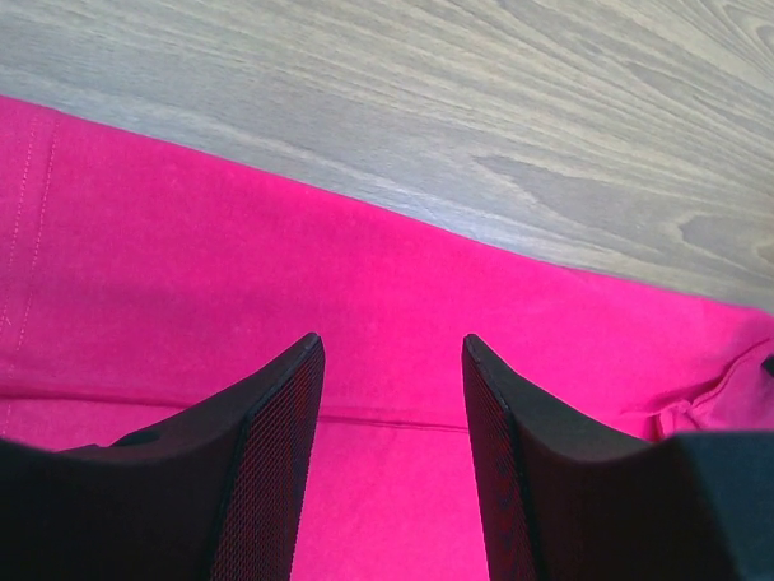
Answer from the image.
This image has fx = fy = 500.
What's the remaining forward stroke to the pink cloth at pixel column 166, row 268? Around 6.0 centimetres.
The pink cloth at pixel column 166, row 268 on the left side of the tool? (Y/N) Y.
